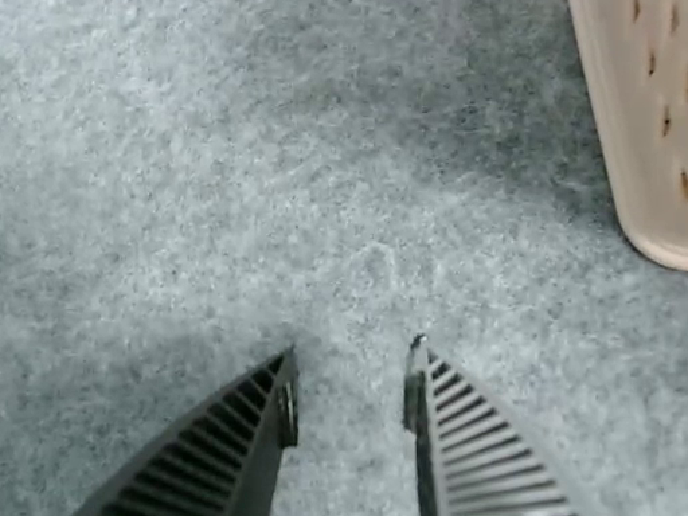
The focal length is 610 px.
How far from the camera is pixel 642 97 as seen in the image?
0.504 ft

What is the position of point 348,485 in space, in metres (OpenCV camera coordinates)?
(0.001, 0.060, 0.159)

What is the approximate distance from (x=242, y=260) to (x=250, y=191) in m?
0.022

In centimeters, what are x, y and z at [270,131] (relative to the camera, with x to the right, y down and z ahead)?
(-2.3, -4.0, 19.4)

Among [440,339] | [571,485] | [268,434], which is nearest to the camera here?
[571,485]

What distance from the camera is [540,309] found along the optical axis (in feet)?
0.540

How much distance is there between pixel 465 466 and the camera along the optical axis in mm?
90

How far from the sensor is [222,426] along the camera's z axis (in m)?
0.109

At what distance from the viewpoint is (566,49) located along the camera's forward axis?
0.185 meters

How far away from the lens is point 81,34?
0.714ft

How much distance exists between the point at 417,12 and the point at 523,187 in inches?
2.68

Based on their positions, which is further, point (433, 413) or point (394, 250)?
point (394, 250)

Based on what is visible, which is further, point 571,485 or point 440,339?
point 440,339

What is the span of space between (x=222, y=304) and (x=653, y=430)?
0.120 m

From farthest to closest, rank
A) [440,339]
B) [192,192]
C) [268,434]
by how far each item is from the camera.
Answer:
1. [192,192]
2. [440,339]
3. [268,434]

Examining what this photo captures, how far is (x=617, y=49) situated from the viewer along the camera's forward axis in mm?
165

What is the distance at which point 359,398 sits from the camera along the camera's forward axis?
0.165 meters

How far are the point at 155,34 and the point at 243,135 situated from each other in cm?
5.3

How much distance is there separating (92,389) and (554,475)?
0.460ft

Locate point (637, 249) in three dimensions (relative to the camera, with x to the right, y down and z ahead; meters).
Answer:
(0.078, -0.002, 0.165)

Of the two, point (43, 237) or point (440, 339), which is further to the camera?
point (43, 237)

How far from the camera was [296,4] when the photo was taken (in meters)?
0.205

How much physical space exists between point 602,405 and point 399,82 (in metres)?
0.110
